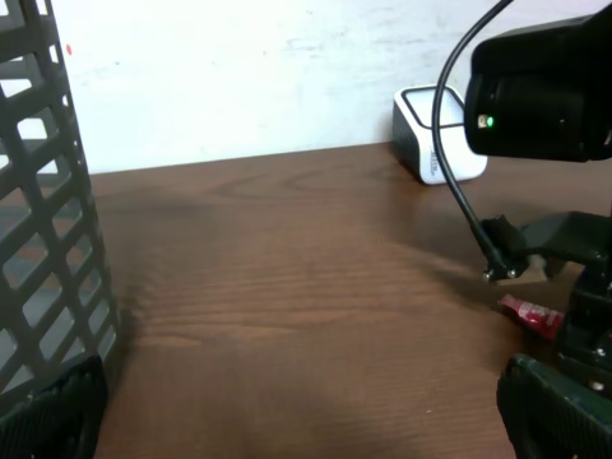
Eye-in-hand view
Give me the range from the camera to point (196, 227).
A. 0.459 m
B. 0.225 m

A.

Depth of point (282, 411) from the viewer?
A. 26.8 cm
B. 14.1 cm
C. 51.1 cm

A.

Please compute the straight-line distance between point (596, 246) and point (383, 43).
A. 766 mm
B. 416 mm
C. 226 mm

B.

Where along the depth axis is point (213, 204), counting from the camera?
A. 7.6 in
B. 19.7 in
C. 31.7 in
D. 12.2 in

B.

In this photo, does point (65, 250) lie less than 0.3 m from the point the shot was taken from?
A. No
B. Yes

B.

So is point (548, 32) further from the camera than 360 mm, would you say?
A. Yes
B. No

B.

